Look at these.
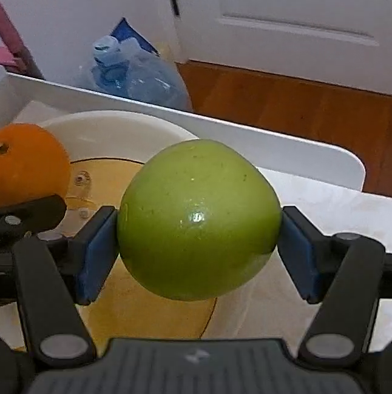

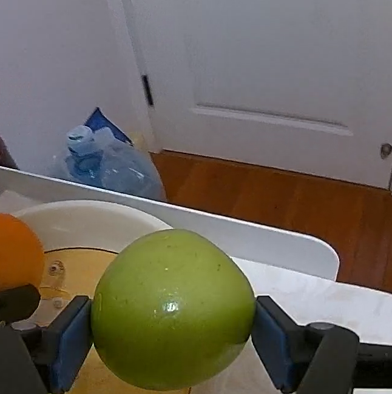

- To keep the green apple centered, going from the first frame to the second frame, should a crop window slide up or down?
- Down.
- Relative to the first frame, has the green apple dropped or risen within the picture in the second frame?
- Dropped.
